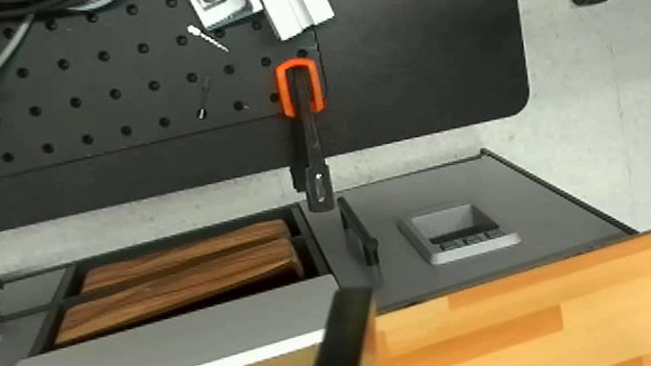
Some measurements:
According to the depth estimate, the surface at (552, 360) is 83 centimetres from the camera.
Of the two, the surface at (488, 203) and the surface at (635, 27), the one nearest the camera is the surface at (488, 203).
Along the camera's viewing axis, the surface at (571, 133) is 134 centimetres out.
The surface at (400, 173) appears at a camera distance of 133 centimetres.
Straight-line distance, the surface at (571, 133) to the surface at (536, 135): 6 centimetres.
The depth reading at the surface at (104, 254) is 136 centimetres.
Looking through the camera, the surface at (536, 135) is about 134 centimetres away.
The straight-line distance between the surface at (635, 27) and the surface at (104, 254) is 93 centimetres.
